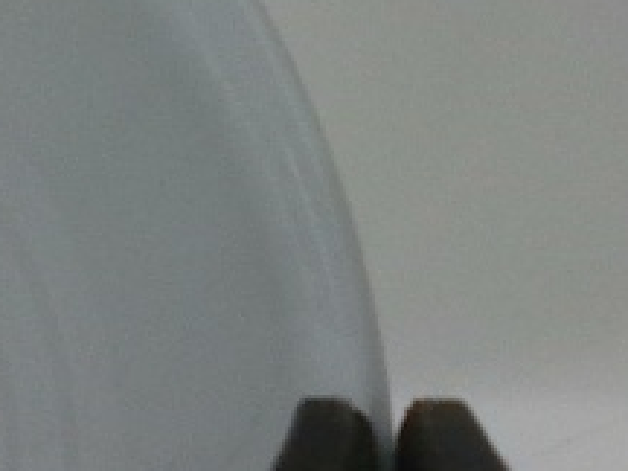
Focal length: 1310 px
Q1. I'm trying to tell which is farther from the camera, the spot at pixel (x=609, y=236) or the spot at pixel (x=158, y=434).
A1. spot at pixel (x=609, y=236)

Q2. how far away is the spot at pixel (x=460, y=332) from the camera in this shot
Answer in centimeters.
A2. 26.0

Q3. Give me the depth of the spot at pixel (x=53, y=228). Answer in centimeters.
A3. 15.1

